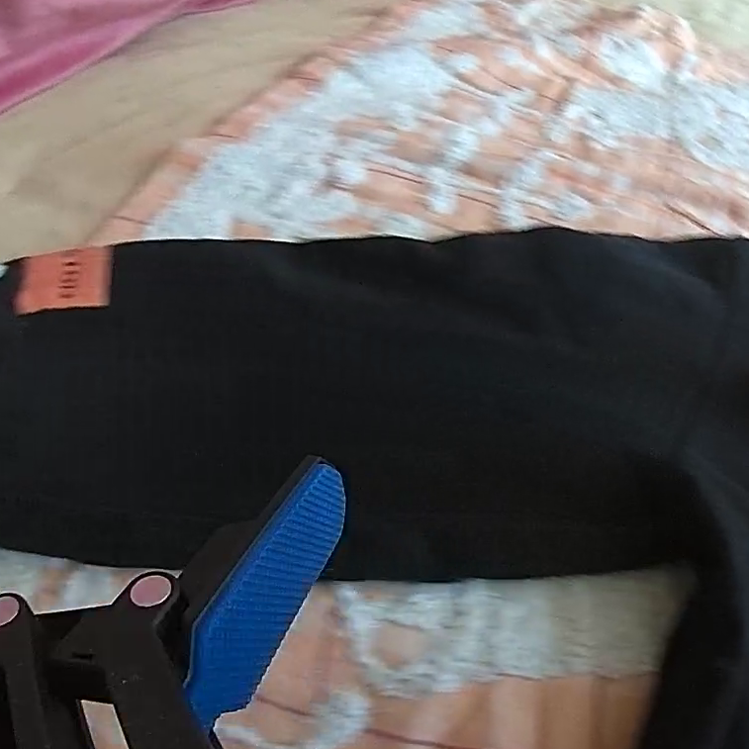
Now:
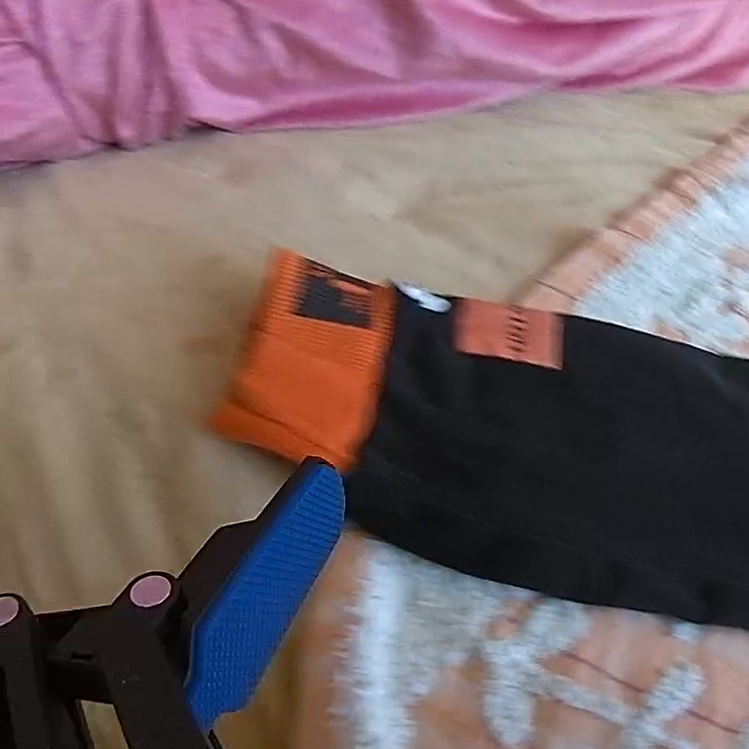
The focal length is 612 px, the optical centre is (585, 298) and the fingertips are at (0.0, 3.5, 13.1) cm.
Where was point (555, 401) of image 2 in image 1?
[102, 342]
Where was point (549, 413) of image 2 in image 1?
[93, 357]
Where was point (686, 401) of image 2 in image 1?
[237, 306]
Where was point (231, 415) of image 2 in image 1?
out of view
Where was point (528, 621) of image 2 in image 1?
[63, 591]
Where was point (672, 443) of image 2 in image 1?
[211, 360]
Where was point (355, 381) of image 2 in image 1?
out of view
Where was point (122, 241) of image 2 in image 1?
out of view
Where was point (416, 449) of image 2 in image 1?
out of view
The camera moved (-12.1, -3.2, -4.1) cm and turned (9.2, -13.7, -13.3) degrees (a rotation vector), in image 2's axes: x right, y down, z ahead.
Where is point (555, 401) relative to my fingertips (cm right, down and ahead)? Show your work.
In image 1: (102, 342)
Lens distortion: too large to triangulate
Depth ≈ 24.1 cm
Right of the camera = (x - centre x) × depth / focal length = (555 - 585) × 24.1 / 612 = -1.2 cm
Down from the camera = (y - centre y) × depth / focal length = (401 - 298) × 24.1 / 612 = 4.1 cm
From the fingertips = (right, down, depth) - fingertips = (-1.2, 4.1, 24.1) - (0.0, 3.5, 13.1) = (-1.2, 0.6, 11.0) cm
Would closing now pinch that exact spot? no
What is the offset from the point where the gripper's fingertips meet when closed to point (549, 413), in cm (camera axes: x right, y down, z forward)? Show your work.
In image 1: (93, 357)
Lens distortion: too large to triangulate
Depth ≈ 23.5 cm
Right of the camera = (x - centre x) × depth / focal length = (549 - 585) × 23.5 / 612 = -1.4 cm
Down from the camera = (y - centre y) × depth / focal length = (413 - 298) × 23.5 / 612 = 4.4 cm
From the fingertips = (right, down, depth) - fingertips = (-1.4, 4.4, 23.5) - (0.0, 3.5, 13.1) = (-1.4, 0.9, 10.4) cm
Would closing now pinch that exact spot? no
